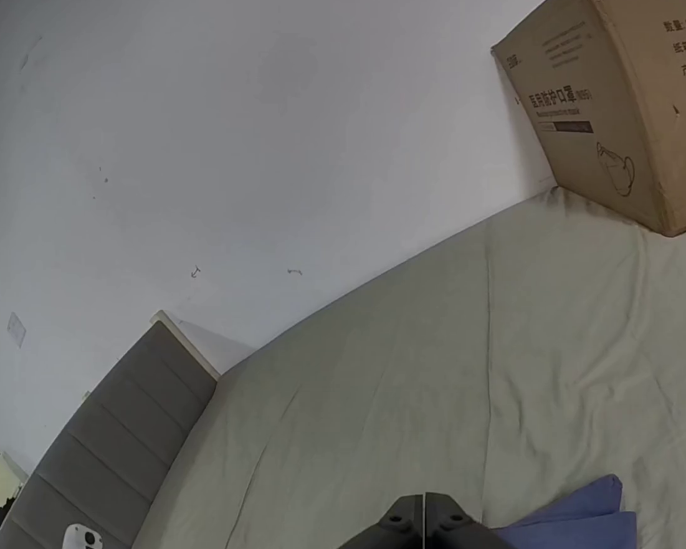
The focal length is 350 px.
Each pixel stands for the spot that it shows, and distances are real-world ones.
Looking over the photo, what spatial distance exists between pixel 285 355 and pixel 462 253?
61.5 centimetres

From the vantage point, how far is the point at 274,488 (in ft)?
1.78

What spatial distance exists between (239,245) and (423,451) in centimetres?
102.6

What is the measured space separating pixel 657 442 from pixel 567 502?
11.5cm

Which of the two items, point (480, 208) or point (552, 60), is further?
point (480, 208)

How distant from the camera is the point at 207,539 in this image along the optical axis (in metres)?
0.53

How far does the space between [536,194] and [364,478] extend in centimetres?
100.7

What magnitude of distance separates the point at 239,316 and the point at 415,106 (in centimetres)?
96.8

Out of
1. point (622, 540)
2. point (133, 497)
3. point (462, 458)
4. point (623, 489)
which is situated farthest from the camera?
point (133, 497)

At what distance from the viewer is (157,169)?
1.20m

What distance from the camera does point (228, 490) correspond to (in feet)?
2.07

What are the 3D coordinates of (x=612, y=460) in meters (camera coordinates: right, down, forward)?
(0.261, 0.175, 0.240)

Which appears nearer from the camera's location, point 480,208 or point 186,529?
point 186,529

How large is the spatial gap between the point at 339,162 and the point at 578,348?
2.979 ft

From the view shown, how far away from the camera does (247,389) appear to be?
1065 millimetres

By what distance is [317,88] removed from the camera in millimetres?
1036

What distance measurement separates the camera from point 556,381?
1.235 ft

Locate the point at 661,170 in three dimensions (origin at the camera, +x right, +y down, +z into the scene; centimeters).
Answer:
(52.2, -22.0, 42.9)

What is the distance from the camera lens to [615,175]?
1.939 feet

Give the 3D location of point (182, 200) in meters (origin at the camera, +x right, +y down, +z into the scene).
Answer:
(-0.586, -0.284, 1.228)

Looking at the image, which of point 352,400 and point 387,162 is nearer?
point 352,400

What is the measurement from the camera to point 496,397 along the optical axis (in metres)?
0.42

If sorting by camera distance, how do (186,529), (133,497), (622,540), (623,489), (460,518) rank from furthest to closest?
(133,497)
(186,529)
(623,489)
(622,540)
(460,518)
